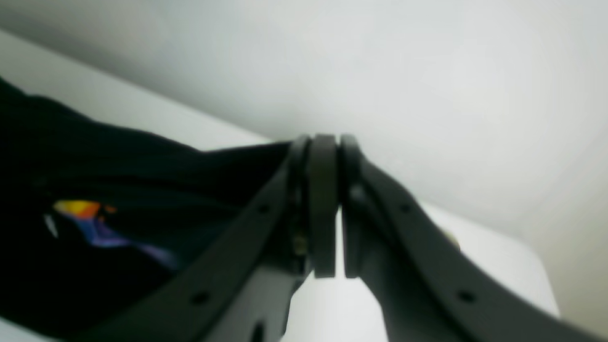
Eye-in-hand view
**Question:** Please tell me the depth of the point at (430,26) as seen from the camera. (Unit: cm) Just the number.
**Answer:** 46.2

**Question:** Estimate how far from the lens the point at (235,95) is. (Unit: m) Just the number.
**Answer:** 0.592

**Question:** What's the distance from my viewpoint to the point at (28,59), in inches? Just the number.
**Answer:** 20.2

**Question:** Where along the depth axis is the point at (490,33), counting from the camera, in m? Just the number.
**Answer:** 0.452

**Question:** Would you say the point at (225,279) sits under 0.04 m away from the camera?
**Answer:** No

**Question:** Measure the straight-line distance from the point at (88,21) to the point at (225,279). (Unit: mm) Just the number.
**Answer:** 638

